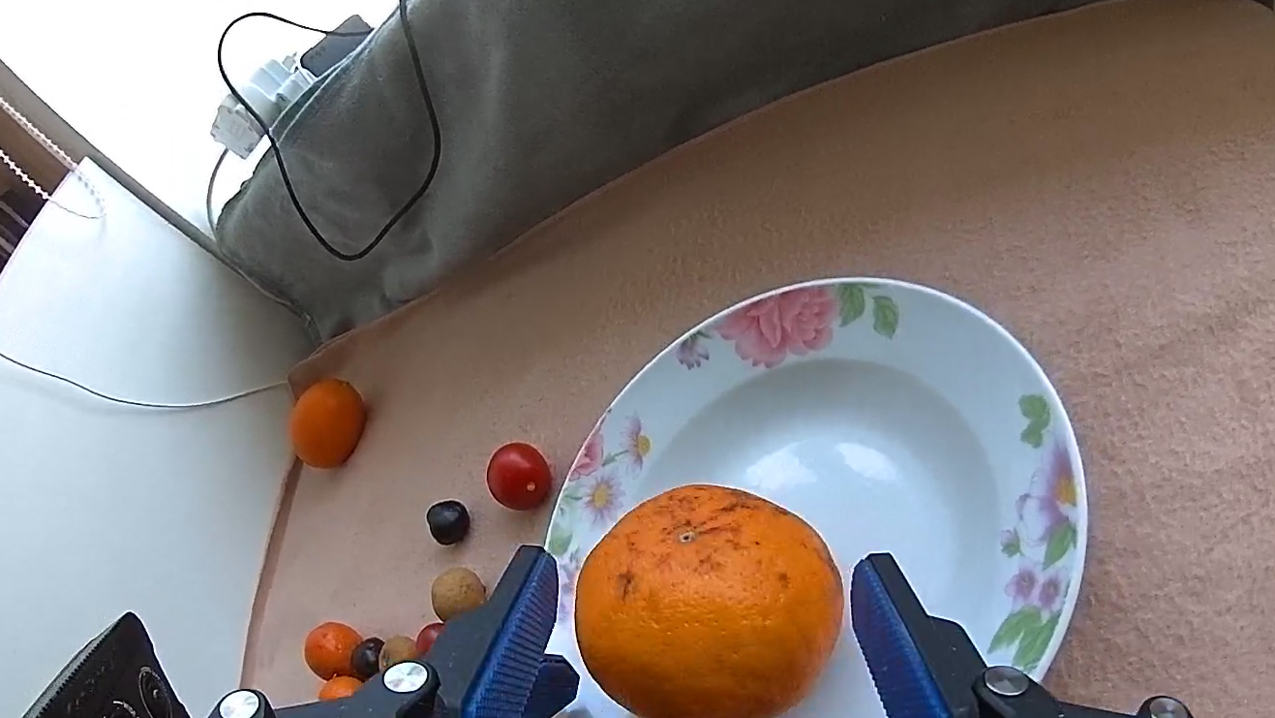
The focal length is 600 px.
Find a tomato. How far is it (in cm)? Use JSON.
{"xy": [519, 477], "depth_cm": 26.8}
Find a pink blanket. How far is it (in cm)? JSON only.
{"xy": [1180, 324], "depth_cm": 14.9}
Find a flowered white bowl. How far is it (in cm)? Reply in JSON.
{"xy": [874, 407], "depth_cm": 19.5}
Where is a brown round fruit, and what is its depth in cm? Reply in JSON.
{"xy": [454, 591], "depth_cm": 25.2}
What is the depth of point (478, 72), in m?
0.282
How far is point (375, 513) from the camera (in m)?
0.370
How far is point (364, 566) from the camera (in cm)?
34.8
